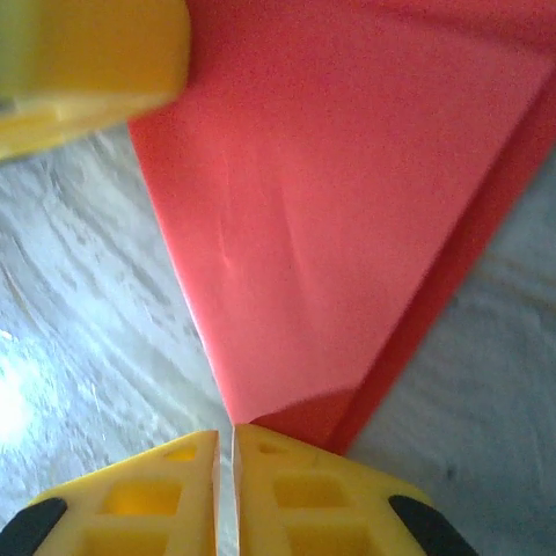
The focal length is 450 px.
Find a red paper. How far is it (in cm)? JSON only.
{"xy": [331, 139], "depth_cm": 7.1}
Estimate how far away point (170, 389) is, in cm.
10.3
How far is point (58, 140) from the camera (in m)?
0.089
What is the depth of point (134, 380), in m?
0.109
